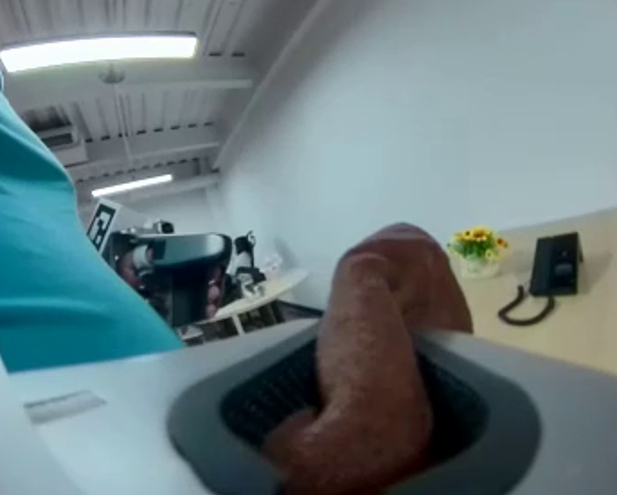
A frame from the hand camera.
<question>Give me the depth of pixel column 394, row 98. Reply in plain English.</question>
<answer>Along the camera's viewing axis, pixel column 394, row 98 is 136 centimeters out.</answer>
<question>What's nearer the camera in this picture, pixel column 132, row 17 or pixel column 464, row 31? Reply in plain English.</question>
<answer>Comparing how far pixel column 132, row 17 and pixel column 464, row 31 are from the camera, the nearer is pixel column 464, row 31.</answer>
<question>please estimate depth for pixel column 344, row 364
Reply in plain English.</question>
<answer>From where the picture was taken, pixel column 344, row 364 is about 8 centimeters away.</answer>
